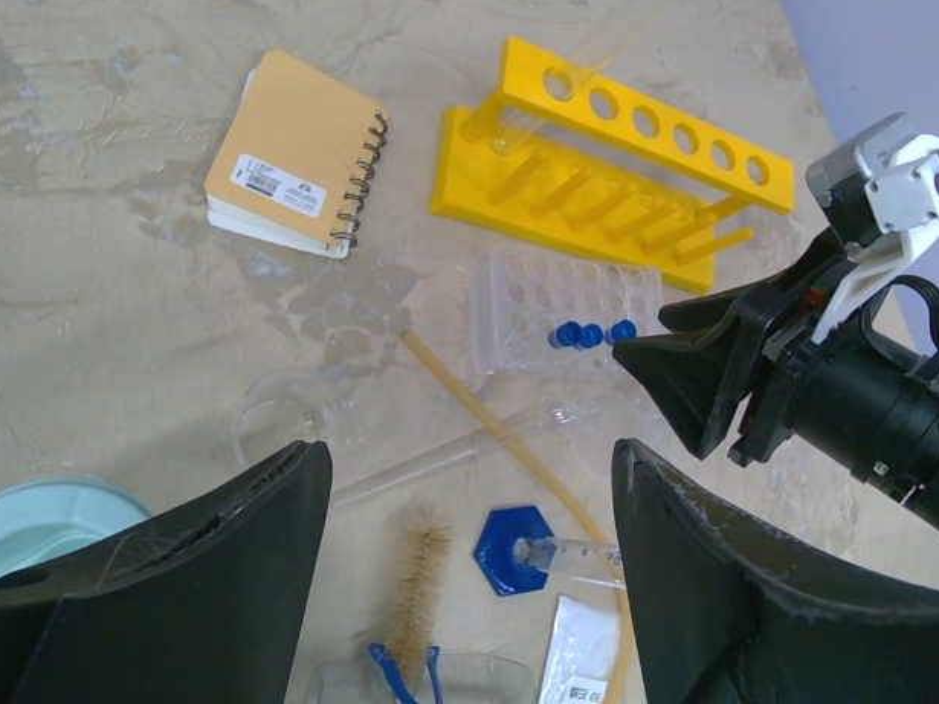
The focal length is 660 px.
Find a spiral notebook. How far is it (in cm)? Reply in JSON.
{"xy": [289, 180], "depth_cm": 37.5}
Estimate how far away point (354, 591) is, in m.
0.36
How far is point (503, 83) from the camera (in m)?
0.36
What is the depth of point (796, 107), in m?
0.64
